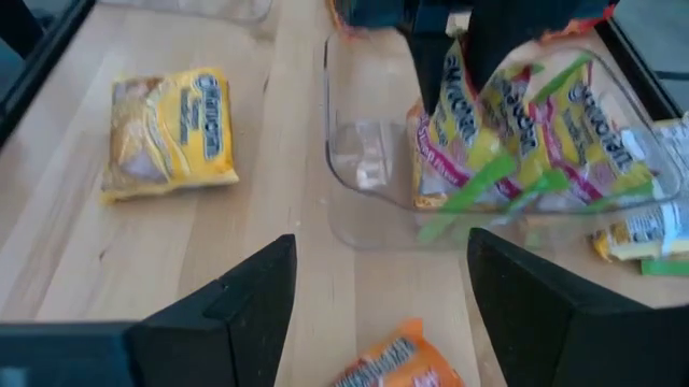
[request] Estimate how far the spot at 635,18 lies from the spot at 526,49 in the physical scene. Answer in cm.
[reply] 230.6 cm
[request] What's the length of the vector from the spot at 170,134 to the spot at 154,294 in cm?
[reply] 13.1 cm
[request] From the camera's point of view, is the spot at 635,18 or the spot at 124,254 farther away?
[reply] the spot at 635,18
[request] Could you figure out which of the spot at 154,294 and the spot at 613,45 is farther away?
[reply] the spot at 613,45
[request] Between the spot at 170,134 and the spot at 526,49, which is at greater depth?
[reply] the spot at 526,49
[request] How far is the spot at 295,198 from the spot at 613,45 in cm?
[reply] 51.4 cm
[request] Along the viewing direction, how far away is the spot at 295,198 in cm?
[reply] 32.2 cm
